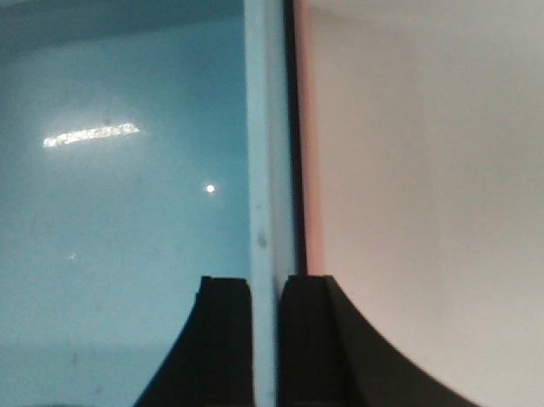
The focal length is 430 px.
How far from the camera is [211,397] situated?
72mm

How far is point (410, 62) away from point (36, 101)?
21.3cm

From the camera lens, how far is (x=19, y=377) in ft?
0.711

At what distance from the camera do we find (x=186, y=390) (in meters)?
0.072

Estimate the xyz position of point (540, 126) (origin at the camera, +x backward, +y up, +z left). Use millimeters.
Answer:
(-239, 43, -149)

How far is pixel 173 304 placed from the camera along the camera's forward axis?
214 millimetres

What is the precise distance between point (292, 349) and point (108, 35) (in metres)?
0.206

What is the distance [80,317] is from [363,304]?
0.498 ft

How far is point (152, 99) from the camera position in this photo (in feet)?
0.694

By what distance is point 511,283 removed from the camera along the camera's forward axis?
23.2cm

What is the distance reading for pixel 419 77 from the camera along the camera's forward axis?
0.250 metres

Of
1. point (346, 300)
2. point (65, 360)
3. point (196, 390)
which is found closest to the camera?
point (196, 390)

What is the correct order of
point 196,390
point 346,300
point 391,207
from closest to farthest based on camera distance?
point 196,390
point 346,300
point 391,207

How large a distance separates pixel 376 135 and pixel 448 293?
0.331 feet

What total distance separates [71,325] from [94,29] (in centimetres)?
15.6

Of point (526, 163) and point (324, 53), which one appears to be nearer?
point (526, 163)

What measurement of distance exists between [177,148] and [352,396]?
16.7 centimetres

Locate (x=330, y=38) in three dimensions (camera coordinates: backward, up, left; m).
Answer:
(-0.284, 0.110, -0.039)

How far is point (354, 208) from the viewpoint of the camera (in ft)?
0.858

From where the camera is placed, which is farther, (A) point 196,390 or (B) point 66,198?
(B) point 66,198

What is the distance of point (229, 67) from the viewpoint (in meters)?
0.225

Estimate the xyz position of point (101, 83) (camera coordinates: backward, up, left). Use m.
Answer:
(-0.214, 0.060, 0.086)
